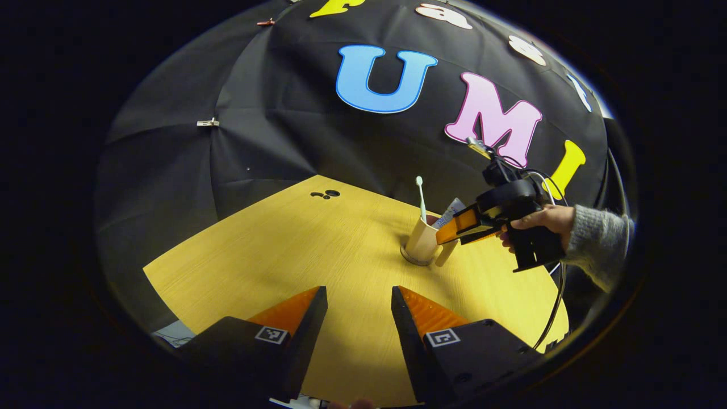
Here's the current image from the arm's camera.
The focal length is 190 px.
[request] Give me the range from the camera to the coaster at x=416, y=261. Reply in plain English.
[reply] The coaster at x=416, y=261 sits about 0.39 metres away.
[request] distance from the surface at x=341, y=270 to the surface at x=278, y=296? Reply in plain English.
[reply] Roughly 0.13 metres.
[request] What is the distance between the camera and the surface at x=341, y=270? Reply in plain English.
[reply] Roughly 0.33 metres from the viewpoint.
[request] What's the range from the camera to the surface at x=392, y=143? Reply in plain English.
[reply] Looks like 0.59 metres.
